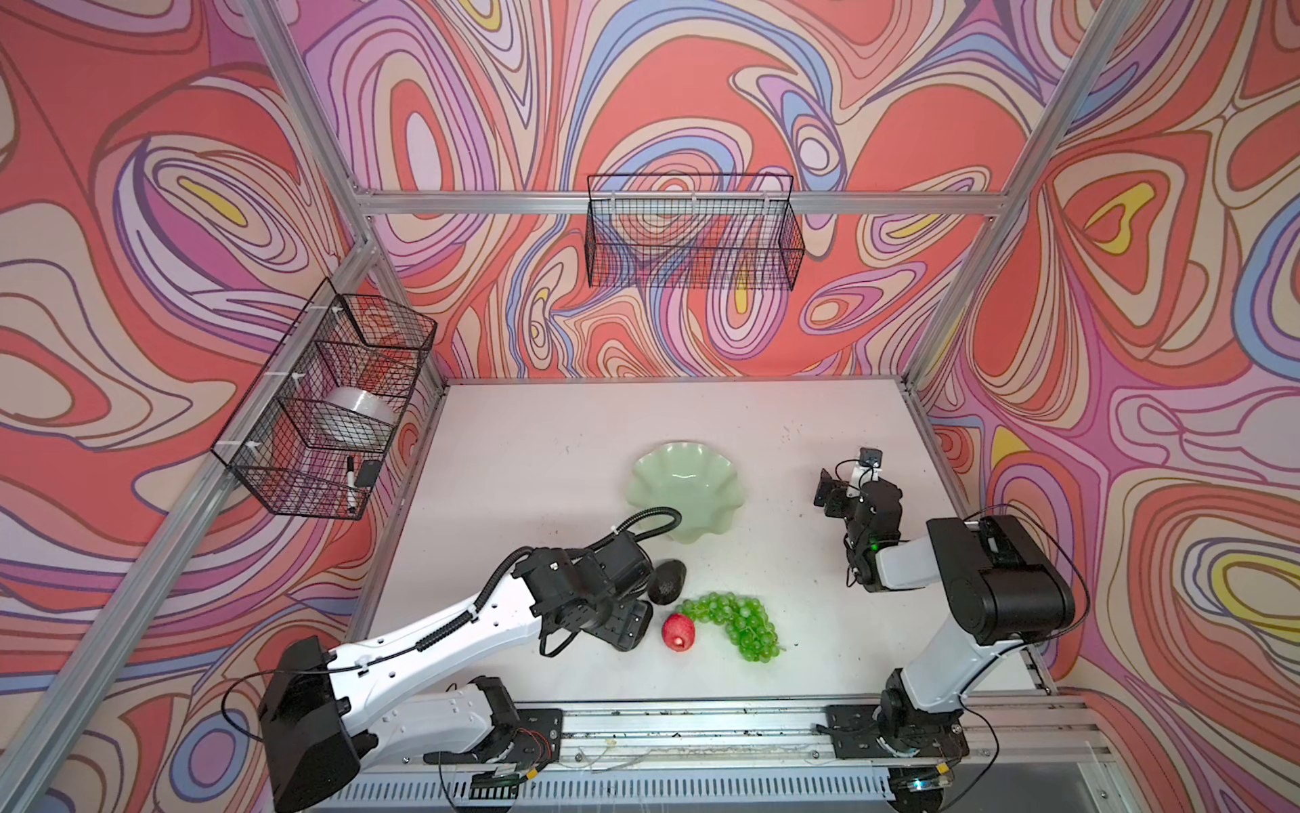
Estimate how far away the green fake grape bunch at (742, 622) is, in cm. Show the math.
True span ≈ 15.3 cm
Endpoints: (702, 594), (781, 649)
Span in pixels = sqrt((781 - 702)^2 + (649 - 594)^2) = 96 px
Focal length ≈ 500 px
Distance from the camera = focal length * true span / span in pixels = 500 * 15.3 / 96 = 79.7 cm
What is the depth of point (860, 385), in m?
1.276
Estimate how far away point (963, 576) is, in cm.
51.2
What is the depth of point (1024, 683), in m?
0.815
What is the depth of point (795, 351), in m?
1.232
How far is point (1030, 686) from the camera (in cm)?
80.9
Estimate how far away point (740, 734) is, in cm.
76.7
